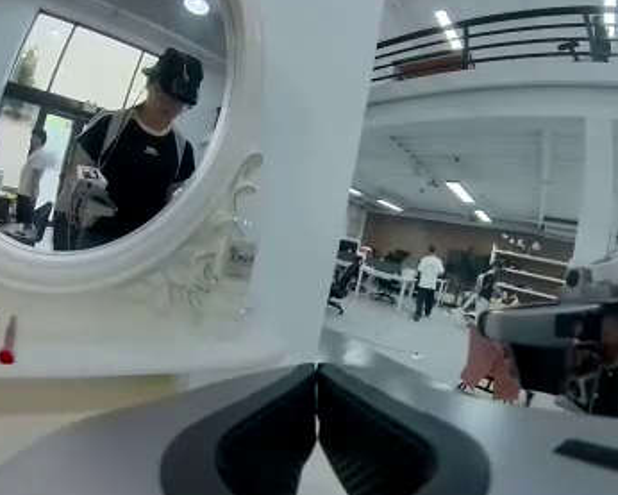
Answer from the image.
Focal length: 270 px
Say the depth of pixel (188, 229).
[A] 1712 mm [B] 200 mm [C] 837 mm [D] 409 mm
D
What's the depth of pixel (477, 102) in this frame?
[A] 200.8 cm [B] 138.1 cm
A
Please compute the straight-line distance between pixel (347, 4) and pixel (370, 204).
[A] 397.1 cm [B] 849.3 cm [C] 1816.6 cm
A
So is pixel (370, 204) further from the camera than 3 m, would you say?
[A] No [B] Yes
B
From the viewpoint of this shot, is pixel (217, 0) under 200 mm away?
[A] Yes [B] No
B
